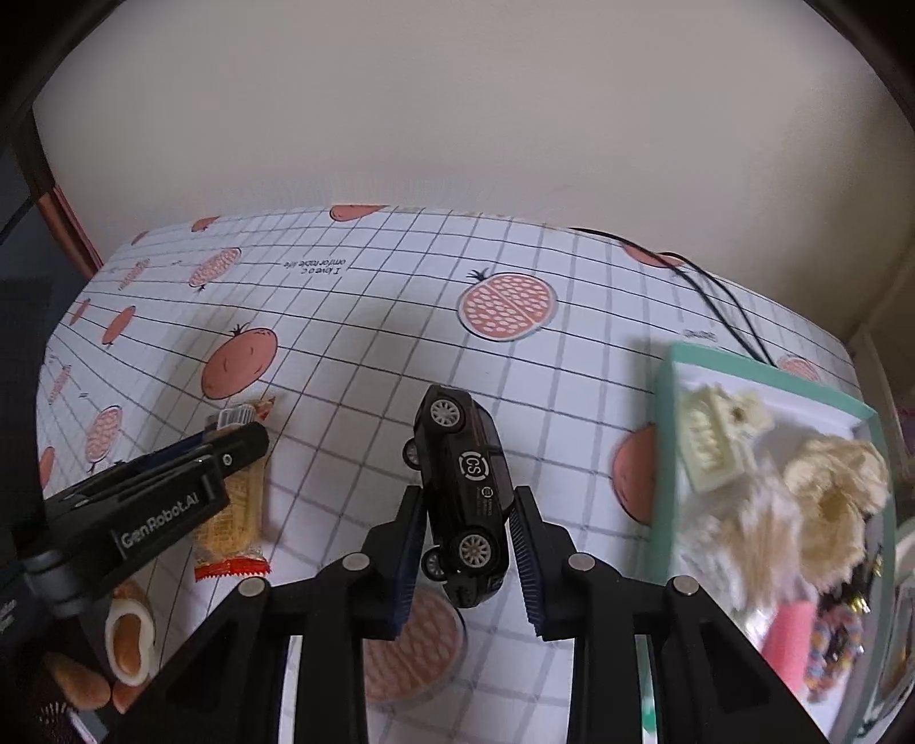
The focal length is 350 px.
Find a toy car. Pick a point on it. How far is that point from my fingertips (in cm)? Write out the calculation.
Where the fingertips would meet: pixel (467, 500), depth ≈ 12.9 cm
Toy car: pixel (456, 448), depth ≈ 10.7 cm
Forward = object depth - fingertip depth = 10.7 - 12.9 = -2.2 cm
Right of the fingertips ≈ -0.4 cm
Down from the fingertips ≈ -2.3 cm
Straight-line distance = √(forward² + right² + down²) = √((-2.2)² + (-0.4)² + (-2.3)²) = 3.2 cm
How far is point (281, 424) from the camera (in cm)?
19.2
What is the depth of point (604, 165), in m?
0.269
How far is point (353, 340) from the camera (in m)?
0.221
